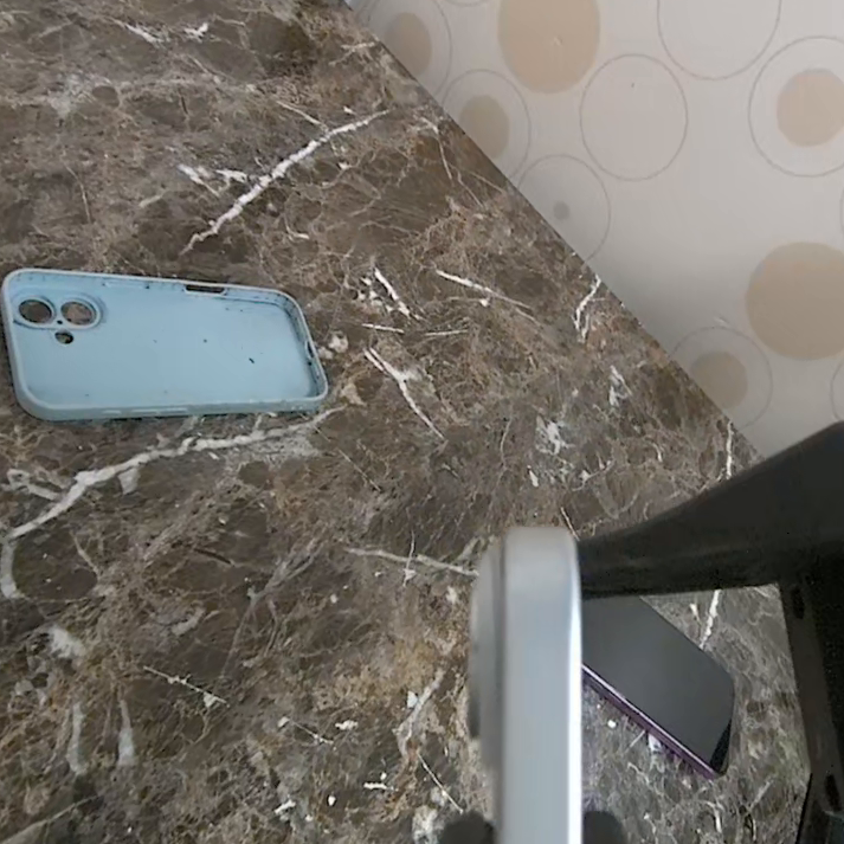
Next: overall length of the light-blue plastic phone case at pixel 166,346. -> close to 0.150 m
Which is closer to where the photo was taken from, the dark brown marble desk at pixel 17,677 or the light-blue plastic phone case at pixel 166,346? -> The dark brown marble desk.
